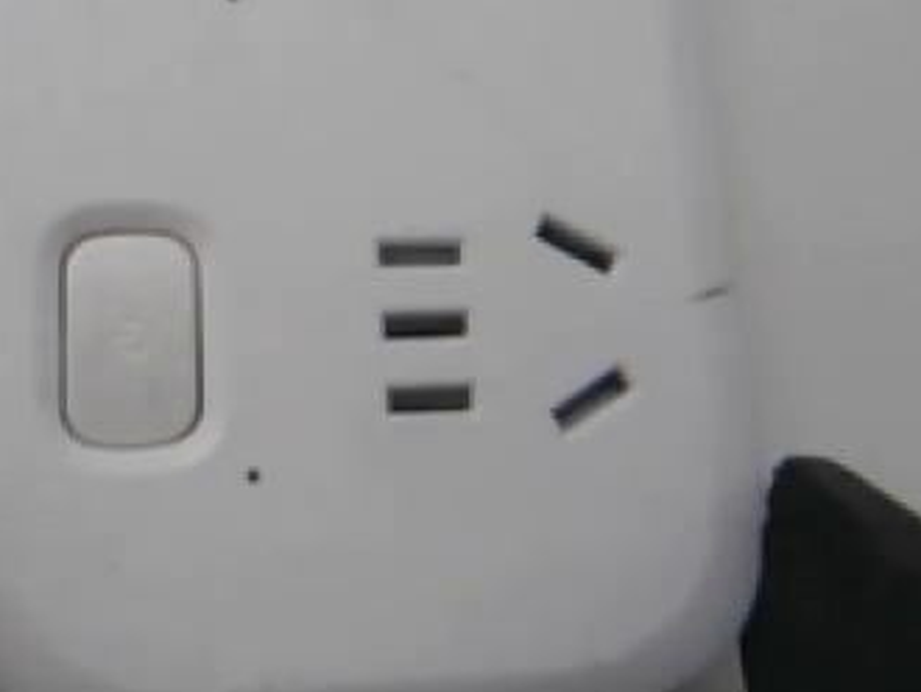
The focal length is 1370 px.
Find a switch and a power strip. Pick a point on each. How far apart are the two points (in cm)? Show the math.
Switch: pixel (129, 283), depth ≈ 11.4 cm
Power strip: pixel (344, 400), depth ≈ 11.4 cm
Difference in the image plane ≈ 2.0 cm
Depth difference = 11.4 − 11.4 = 0.0 cm
Distance = √(difference in the image plane² + depth difference²) = √(2.0² + 0.0²) = 2.0 cm
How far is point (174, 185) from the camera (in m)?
0.12
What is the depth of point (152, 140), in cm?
11.7
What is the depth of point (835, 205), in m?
0.16
